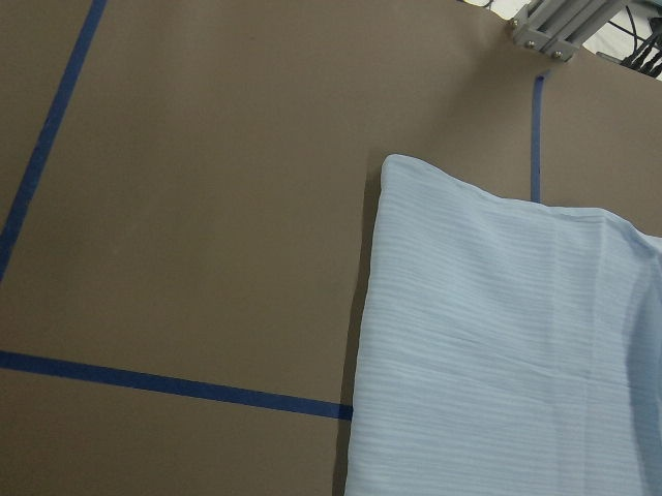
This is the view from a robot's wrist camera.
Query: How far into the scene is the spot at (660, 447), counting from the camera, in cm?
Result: Roughly 39.5 centimeters.
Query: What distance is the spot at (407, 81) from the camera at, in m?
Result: Roughly 0.437 meters.
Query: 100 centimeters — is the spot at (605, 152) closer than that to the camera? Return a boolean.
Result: True
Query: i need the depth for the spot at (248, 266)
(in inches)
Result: Roughly 13.7 inches.
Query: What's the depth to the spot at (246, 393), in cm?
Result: Roughly 32.1 centimeters.
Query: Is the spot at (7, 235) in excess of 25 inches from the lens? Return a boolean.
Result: False
